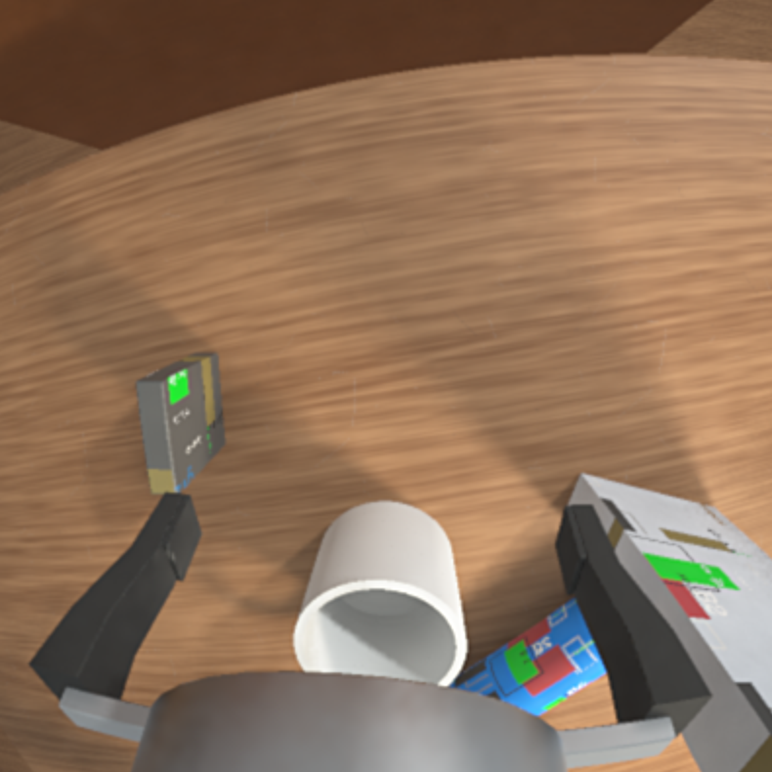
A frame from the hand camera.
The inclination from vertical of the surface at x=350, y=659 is 0°.
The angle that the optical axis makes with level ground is 77°.
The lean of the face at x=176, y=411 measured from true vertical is 1°.
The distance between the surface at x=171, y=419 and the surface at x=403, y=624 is 18.7cm.
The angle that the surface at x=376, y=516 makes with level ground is 89°.
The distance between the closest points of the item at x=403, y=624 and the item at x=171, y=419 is 7.8cm.
